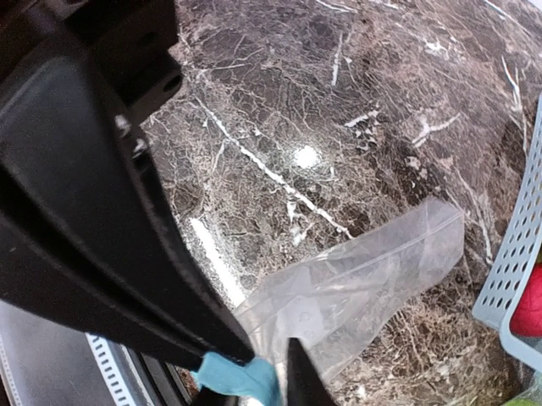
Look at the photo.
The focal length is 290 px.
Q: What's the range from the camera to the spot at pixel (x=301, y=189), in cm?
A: 28.4 centimeters
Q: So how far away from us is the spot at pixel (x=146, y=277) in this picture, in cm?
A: 4.9 centimeters
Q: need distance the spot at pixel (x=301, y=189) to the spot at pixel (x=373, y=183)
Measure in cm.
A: 7.1 centimeters
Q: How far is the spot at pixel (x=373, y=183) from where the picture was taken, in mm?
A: 264 millimeters
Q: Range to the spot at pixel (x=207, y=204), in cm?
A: 31.3 centimeters
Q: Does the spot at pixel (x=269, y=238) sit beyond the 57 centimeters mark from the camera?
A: no
